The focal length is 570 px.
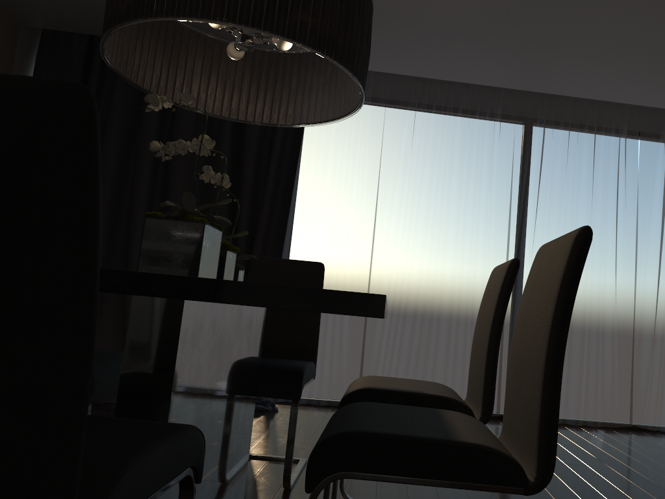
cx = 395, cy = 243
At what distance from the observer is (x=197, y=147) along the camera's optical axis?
172cm

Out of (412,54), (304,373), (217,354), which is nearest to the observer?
(217,354)

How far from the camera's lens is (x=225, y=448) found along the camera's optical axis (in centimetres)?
178

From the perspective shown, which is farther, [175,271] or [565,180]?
[565,180]

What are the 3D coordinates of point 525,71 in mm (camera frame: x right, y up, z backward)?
(912, 1201, -3991)

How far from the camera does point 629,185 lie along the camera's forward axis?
4.82 m

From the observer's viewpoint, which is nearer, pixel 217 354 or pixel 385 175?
pixel 217 354

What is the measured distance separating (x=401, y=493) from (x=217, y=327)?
1255mm

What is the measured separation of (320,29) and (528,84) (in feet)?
9.70

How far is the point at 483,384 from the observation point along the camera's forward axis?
6.19ft

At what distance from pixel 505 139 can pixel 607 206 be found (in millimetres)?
1030

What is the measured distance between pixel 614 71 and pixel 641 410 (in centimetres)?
266

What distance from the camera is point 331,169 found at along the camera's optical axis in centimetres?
459

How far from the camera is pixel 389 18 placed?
3447mm

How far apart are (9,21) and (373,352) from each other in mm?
3438

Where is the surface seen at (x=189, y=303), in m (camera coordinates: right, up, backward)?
(-0.48, -0.14, -1.34)

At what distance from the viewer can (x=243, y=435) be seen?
2.00m

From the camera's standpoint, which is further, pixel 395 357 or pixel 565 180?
pixel 565 180

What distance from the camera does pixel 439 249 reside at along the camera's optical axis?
457 centimetres

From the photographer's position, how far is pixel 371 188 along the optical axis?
458cm

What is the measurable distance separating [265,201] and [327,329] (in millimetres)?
1086

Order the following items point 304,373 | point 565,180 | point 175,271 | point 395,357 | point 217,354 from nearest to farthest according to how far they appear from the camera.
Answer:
point 175,271
point 217,354
point 304,373
point 395,357
point 565,180

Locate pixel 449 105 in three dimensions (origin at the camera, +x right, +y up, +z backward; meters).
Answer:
(0.45, 1.14, -4.72)
